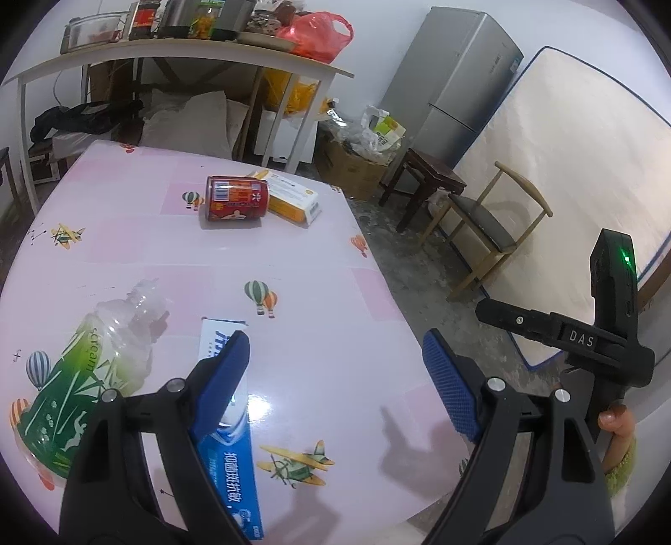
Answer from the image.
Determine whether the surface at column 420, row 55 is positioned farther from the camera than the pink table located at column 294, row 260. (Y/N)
Y

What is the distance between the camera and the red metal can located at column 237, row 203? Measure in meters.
around 0.335 m

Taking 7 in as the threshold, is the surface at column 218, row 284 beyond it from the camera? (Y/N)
Y

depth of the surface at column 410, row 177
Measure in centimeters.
around 172.1 cm

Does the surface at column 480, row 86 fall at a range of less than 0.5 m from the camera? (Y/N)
N

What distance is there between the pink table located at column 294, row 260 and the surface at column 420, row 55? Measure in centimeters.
around 203.3 cm

